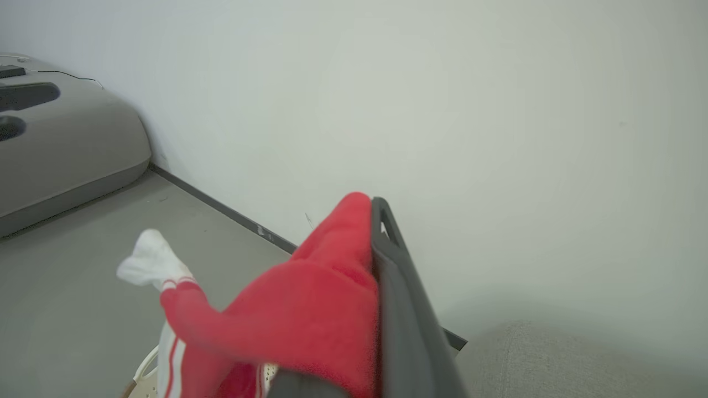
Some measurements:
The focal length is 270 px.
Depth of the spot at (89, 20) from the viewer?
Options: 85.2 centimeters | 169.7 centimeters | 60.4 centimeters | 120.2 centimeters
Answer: 85.2 centimeters
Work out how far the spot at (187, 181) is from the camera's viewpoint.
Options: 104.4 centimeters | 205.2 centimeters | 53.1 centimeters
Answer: 104.4 centimeters
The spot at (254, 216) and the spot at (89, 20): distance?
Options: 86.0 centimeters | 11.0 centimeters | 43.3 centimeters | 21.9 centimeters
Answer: 86.0 centimeters
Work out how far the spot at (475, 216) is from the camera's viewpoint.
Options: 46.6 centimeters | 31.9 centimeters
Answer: 46.6 centimeters
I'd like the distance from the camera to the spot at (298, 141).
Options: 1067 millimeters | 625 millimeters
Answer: 625 millimeters
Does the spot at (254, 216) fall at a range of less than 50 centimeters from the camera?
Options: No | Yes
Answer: No
